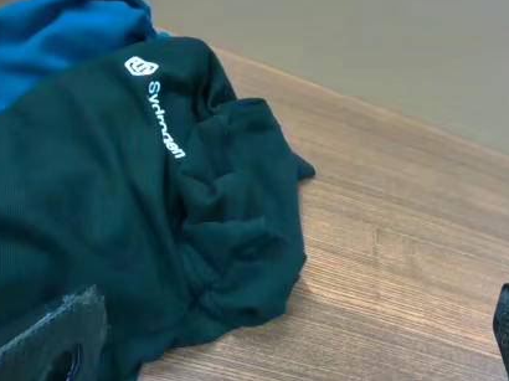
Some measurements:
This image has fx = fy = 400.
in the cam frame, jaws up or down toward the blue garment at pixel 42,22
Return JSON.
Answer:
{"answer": "up"}
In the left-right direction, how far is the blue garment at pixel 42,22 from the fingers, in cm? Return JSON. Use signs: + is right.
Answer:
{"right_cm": -20.0}
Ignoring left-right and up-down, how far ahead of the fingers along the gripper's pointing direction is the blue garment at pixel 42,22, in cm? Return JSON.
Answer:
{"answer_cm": 25.1}
